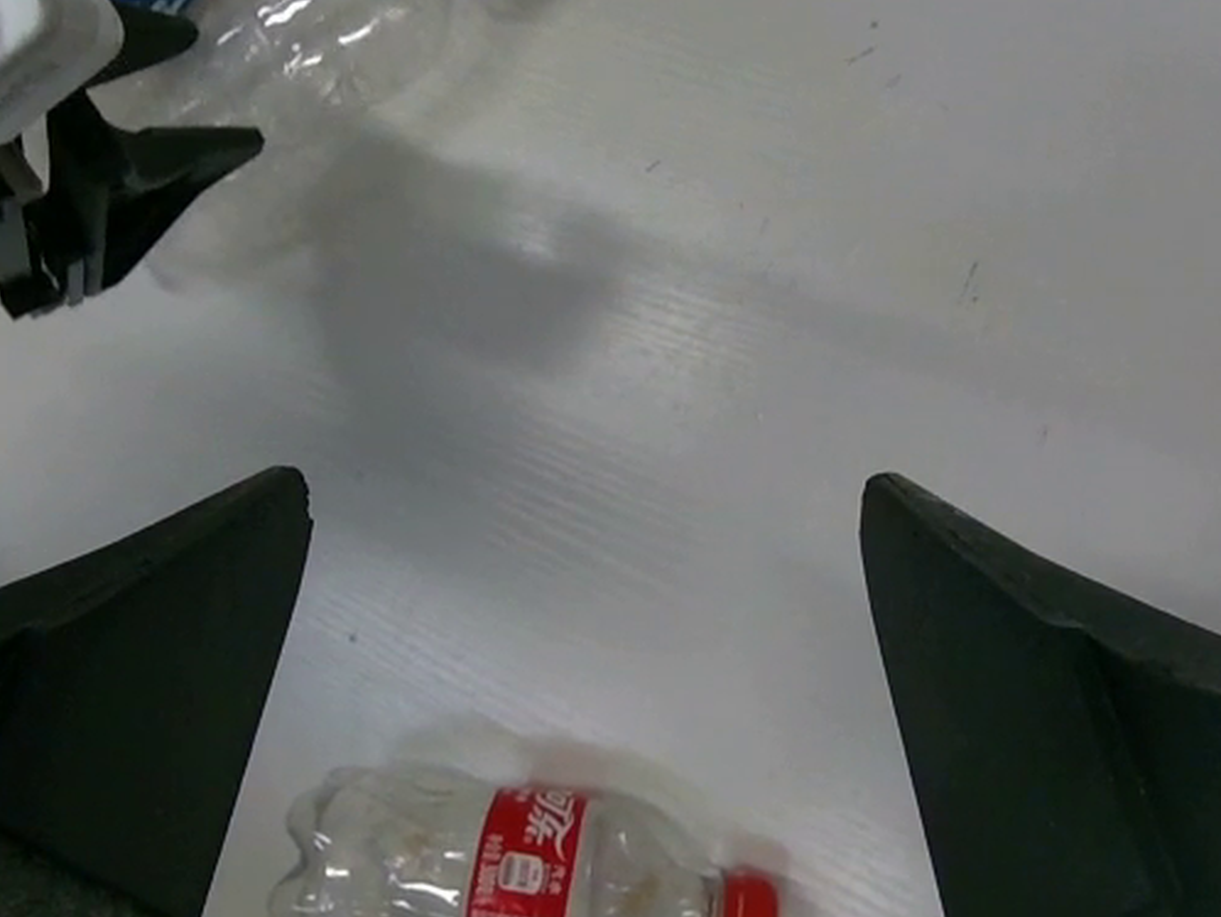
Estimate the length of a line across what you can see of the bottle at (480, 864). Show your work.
True span ≈ 13.6 cm
Edges: (300, 864), (709, 864)
Apparent span = 709 − 300 = 409 px
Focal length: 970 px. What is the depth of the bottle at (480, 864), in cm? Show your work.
Distance = focal length × true span ÷ apparent span = 970 × 13.6 ÷ 409 = 32.3 cm
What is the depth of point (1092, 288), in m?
0.30
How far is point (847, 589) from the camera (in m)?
0.32
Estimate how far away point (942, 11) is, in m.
0.32
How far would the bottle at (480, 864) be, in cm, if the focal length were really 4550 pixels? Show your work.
Distance = focal length × true span ÷ apparent span = 4550 × 13.6 ÷ 409 = 151.3 cm
